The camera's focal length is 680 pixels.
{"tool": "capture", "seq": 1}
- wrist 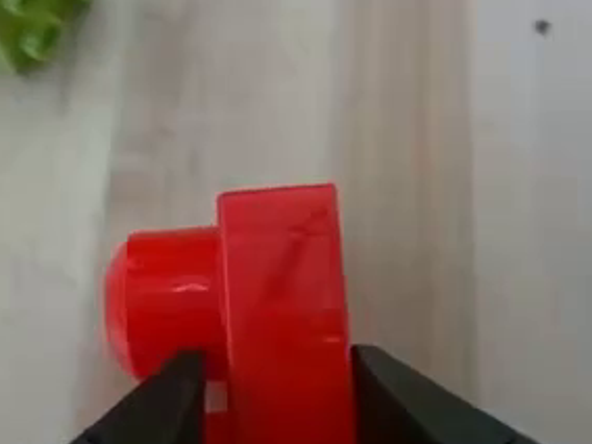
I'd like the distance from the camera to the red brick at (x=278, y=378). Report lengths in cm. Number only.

9.6

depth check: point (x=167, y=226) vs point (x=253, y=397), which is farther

point (x=167, y=226)

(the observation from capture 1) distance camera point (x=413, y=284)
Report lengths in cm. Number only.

11.9

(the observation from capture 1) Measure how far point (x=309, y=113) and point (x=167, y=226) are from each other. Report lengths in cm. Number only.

3.3

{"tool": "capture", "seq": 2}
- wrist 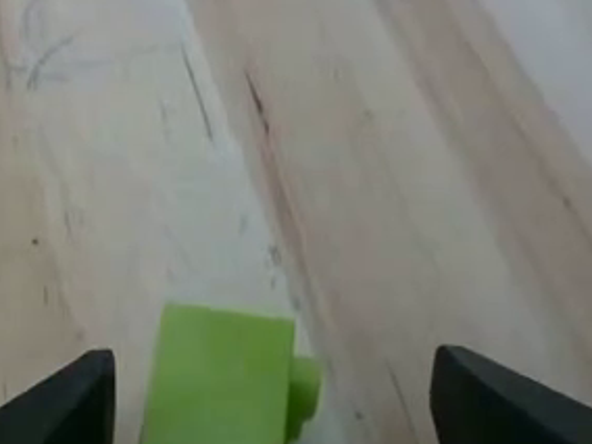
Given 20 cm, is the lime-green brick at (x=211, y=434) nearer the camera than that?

yes

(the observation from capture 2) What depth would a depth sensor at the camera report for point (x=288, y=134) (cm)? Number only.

15.1

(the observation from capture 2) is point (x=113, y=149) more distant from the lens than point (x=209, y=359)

yes

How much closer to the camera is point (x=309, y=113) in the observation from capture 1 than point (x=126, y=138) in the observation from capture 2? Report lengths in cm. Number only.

2.2

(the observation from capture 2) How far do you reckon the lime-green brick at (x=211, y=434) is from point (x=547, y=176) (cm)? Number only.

9.9

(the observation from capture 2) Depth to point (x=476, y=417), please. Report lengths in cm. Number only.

9.2

